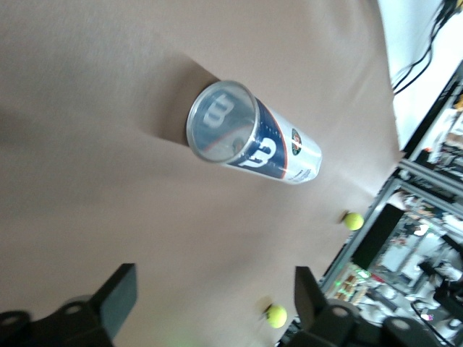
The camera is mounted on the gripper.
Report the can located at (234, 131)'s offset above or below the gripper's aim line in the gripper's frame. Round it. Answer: Up: 4 inches
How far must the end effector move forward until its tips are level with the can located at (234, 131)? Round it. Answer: 4 inches
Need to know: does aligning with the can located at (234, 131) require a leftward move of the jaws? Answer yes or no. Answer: No
